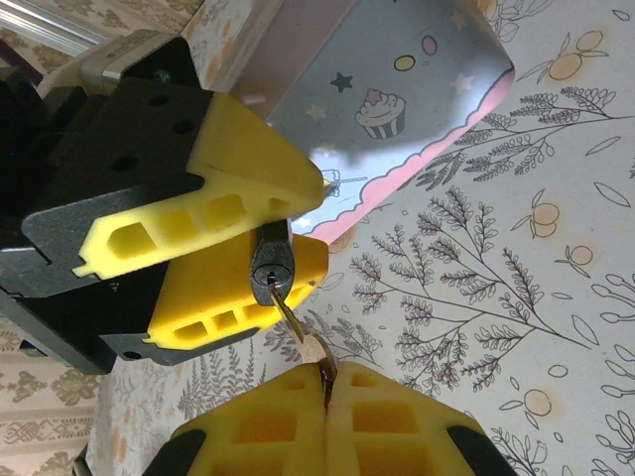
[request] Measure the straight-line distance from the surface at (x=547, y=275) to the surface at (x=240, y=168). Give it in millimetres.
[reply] 119 mm.
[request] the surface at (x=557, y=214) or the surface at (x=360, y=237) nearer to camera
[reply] The surface at (x=557, y=214).
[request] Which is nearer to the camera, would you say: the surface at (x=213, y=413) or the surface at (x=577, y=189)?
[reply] The surface at (x=213, y=413).
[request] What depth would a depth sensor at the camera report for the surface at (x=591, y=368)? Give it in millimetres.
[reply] 127 mm.
